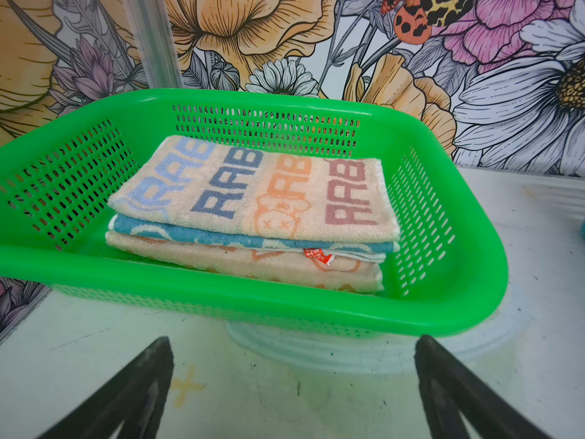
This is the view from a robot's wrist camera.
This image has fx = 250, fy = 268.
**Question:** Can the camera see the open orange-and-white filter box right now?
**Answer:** no

**Question:** At which pixel can you see any pale orange towel, and how far away, in meters? (Use "none" if it's out of view.)
**Answer:** (257, 267), 0.219 m

**Question:** If I'm looking through this camera, how far away is the teal-blue towel located at (218, 236)? (Use "none" if it's out of view.)
**Answer:** 0.221 m

